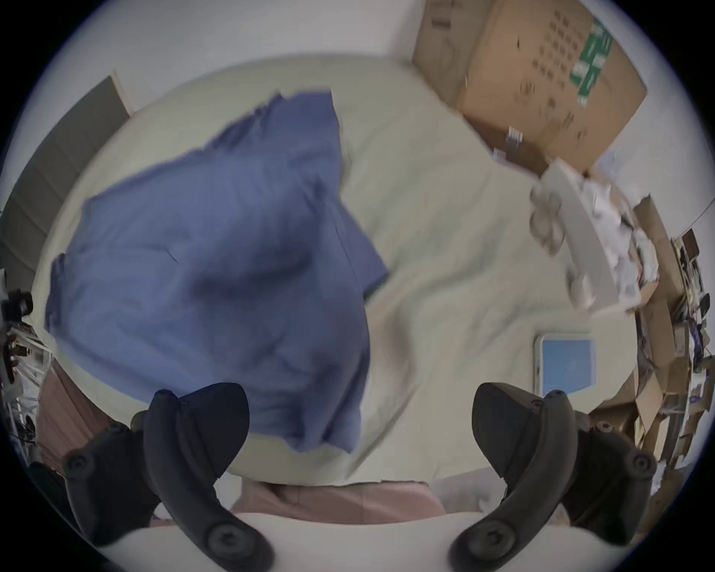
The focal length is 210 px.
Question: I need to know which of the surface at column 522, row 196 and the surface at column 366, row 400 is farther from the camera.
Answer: The surface at column 522, row 196.

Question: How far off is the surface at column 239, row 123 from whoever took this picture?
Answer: It's about 0.245 m away.

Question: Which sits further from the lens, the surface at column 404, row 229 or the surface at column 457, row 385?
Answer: The surface at column 404, row 229 is further.

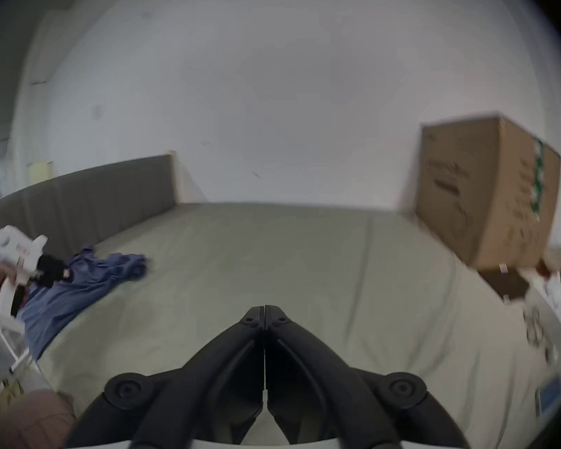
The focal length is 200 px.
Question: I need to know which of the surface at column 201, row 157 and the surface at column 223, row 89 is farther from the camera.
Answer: The surface at column 201, row 157.

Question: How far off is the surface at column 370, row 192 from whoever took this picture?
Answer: It's about 1.019 m away.

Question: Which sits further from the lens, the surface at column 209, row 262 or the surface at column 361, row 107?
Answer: The surface at column 361, row 107 is further.

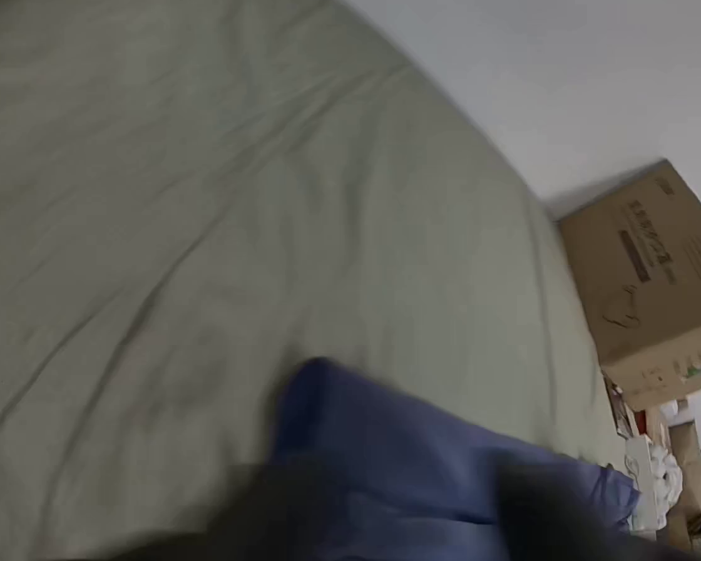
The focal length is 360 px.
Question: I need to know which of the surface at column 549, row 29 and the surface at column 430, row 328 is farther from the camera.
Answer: The surface at column 549, row 29.

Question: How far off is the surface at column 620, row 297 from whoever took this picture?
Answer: It's about 0.814 m away.

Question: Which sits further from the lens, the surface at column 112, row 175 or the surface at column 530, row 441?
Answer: The surface at column 530, row 441 is further.

